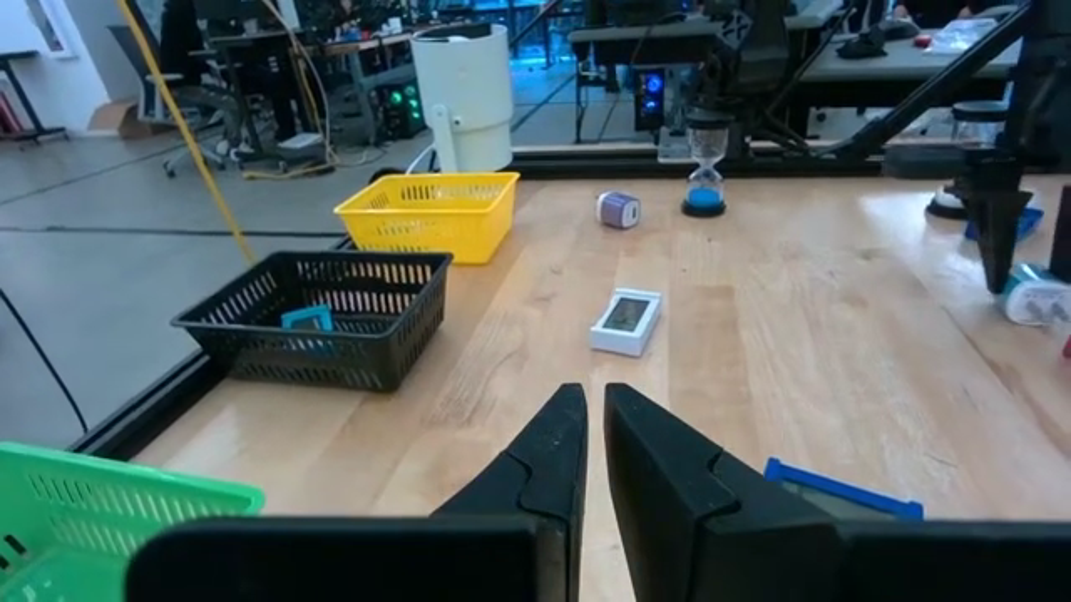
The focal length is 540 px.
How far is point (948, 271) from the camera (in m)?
0.424
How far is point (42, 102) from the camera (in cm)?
486.6
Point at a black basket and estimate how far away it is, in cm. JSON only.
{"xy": [380, 290], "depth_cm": 41.5}
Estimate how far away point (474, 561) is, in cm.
3.5
